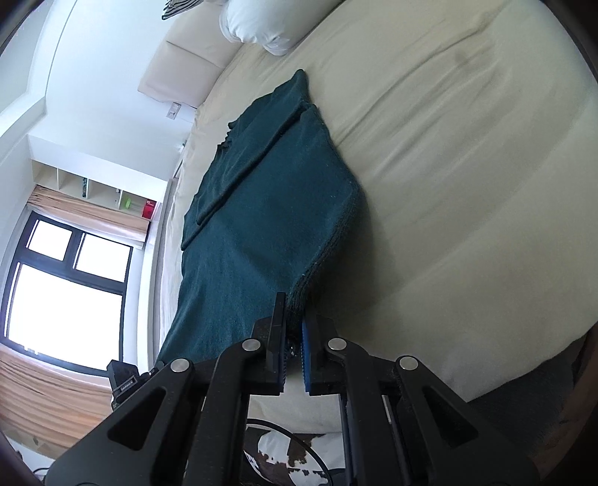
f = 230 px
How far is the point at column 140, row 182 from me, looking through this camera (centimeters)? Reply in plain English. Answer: The distance from the camera to the point at column 140, row 182 is 201 cm.
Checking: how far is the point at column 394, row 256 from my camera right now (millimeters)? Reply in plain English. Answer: Looking through the camera, the point at column 394, row 256 is about 168 mm away.
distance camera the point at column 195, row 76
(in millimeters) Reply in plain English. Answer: The point at column 195, row 76 is at a depth of 1438 mm.
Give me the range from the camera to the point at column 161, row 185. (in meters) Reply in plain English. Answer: The camera is separated from the point at column 161, row 185 by 2.12 m.
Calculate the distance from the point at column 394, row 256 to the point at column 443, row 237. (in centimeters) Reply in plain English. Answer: The 3D distance between the point at column 394, row 256 and the point at column 443, row 237 comes to 4 cm.
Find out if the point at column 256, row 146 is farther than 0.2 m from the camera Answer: Yes.
